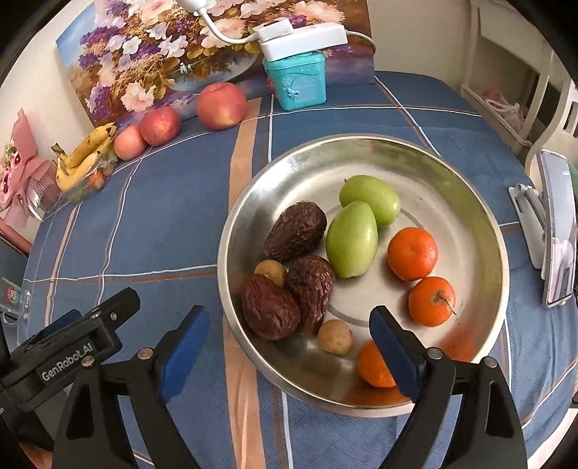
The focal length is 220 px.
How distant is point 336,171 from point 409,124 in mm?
150

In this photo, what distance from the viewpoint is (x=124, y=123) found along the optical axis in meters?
0.313

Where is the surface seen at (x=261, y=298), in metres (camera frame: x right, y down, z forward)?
(-0.016, 0.031, 0.130)

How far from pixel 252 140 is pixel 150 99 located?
267 millimetres

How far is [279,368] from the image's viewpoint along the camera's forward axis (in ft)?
0.397

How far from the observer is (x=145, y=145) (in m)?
0.320

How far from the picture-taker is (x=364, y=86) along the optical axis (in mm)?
293

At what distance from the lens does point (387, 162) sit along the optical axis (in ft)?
0.628

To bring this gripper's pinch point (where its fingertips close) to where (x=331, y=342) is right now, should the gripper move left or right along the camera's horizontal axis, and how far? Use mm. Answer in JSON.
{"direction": "right", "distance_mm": 26}

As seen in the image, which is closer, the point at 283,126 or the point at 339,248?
the point at 339,248

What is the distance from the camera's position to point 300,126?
0.250 m

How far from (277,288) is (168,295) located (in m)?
0.120

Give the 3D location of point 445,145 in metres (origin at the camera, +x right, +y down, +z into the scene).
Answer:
(0.201, -0.130, 0.206)

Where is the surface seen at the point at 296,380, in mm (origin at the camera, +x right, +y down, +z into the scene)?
(5, 80, 115)

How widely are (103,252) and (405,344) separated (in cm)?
34.7

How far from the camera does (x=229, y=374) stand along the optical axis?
148 mm

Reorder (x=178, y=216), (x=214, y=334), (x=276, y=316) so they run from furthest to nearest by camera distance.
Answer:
(x=178, y=216) > (x=214, y=334) > (x=276, y=316)

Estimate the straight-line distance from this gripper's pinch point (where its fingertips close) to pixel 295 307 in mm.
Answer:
5

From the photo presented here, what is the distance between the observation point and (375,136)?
0.604 ft

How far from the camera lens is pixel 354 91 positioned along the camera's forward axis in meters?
0.286

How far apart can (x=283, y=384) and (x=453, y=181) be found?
21.5 centimetres

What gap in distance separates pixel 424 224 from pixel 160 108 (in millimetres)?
420

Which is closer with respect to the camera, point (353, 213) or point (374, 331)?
point (374, 331)

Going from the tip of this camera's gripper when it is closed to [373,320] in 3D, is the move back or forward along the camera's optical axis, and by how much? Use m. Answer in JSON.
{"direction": "back", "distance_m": 0.029}

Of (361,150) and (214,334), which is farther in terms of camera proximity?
(361,150)

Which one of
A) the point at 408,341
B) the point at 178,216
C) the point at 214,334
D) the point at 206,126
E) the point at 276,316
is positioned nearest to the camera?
the point at 408,341

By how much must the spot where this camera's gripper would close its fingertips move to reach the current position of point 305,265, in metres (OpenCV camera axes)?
(0.010, -0.025, 0.016)
